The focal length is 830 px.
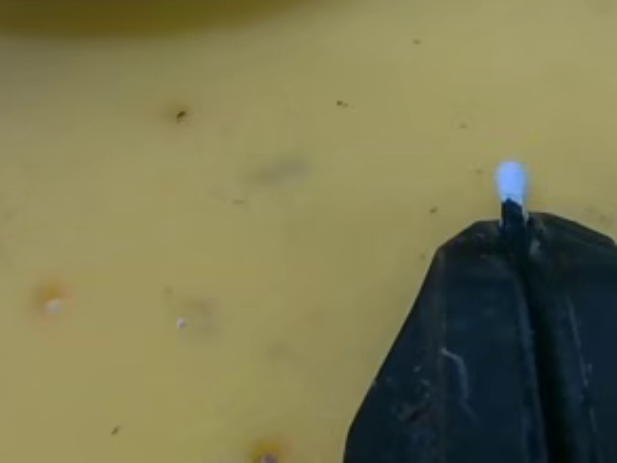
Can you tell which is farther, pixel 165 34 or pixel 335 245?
pixel 165 34

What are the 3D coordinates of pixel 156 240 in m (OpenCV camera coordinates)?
(-0.019, 0.001, 0.110)

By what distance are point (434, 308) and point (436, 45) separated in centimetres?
6.5

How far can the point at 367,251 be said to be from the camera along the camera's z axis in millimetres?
106

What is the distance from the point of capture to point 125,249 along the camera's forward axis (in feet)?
0.360

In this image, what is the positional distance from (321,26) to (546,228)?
0.197 feet

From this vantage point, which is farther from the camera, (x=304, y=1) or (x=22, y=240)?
(x=304, y=1)

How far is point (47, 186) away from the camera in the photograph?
11.7cm

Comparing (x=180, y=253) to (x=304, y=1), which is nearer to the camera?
(x=180, y=253)

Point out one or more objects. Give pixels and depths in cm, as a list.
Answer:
- short dark match (510, 188): 11.0 cm

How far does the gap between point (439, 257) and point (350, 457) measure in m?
0.029

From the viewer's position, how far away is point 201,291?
0.105 m

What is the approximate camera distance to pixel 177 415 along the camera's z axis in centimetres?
9.5

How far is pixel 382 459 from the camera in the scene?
6.5cm

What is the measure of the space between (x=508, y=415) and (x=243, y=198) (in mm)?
58

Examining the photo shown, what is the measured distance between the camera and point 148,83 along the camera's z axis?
128 mm

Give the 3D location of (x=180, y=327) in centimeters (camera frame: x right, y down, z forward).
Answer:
(-1.5, 1.1, 10.2)

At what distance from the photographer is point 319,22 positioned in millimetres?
135
